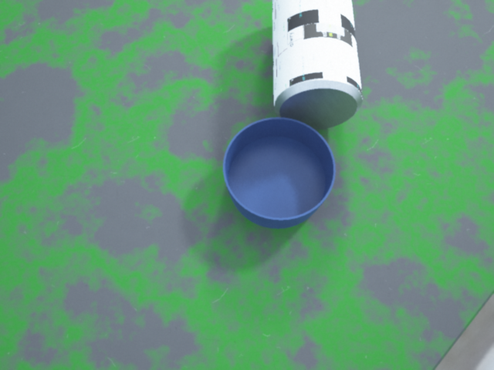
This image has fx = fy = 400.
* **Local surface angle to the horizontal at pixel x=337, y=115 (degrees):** 90
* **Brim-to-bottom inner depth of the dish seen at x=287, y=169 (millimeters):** 24
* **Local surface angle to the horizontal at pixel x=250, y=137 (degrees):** 85
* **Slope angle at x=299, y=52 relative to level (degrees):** 29
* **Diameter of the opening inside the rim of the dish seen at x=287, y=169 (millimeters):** 78
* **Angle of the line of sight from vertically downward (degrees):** 22
